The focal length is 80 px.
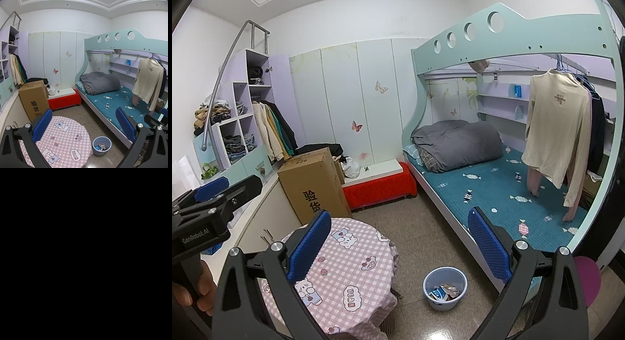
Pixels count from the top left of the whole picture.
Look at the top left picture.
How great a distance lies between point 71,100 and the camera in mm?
1815

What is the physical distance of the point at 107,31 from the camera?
1.997 meters

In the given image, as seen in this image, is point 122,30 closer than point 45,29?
Yes

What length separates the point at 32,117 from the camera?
115.4 centimetres

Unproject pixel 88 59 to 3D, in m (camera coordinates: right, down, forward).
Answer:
(0.111, -0.648, 2.027)

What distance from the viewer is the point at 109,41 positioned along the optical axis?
1.111 m

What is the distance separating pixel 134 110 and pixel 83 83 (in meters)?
1.253

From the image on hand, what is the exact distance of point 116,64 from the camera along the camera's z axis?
220.3 centimetres

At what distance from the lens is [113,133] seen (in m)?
1.147

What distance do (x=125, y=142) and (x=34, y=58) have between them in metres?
2.221

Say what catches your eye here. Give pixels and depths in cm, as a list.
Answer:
- red-covered bench [64, 100]: 173.7 cm
- tall cardboard box [34, 99]: 108.9 cm
- teal mattress [119, 102]: 137.7 cm
- pink checked cloth [62, 139]: 46.1 cm
- pale blue trash bin [101, 145]: 91.1 cm

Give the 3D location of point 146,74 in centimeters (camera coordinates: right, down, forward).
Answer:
(83.9, -12.9, 81.4)

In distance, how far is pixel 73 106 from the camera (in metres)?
1.976

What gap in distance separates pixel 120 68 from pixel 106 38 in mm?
1154

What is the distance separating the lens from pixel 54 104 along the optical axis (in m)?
1.655

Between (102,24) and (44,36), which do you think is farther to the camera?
(102,24)

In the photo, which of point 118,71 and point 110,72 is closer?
point 118,71

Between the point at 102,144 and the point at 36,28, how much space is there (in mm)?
2613
